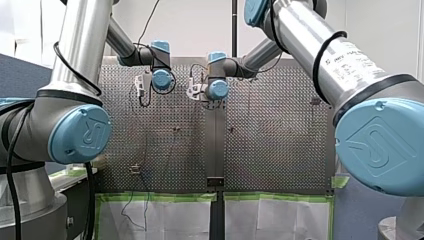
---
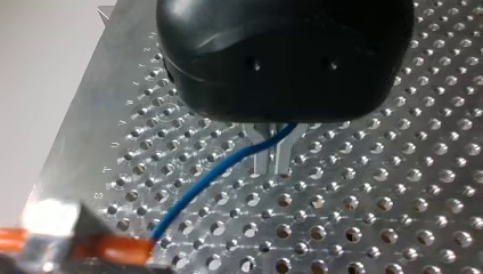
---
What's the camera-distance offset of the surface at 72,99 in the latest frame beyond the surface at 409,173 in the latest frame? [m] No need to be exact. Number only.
0.06
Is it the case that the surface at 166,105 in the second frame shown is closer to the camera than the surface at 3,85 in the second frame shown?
yes
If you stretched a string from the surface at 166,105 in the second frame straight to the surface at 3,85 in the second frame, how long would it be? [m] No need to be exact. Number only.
0.17
